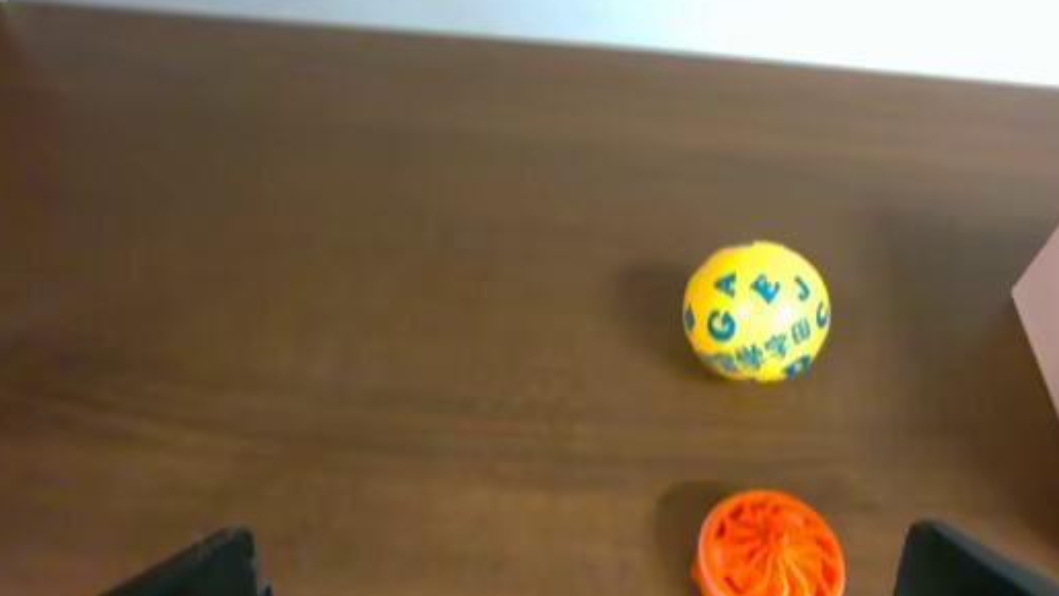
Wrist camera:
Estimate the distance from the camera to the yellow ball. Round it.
28 cm.
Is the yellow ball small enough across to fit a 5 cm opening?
No.
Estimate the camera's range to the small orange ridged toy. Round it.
24 cm.
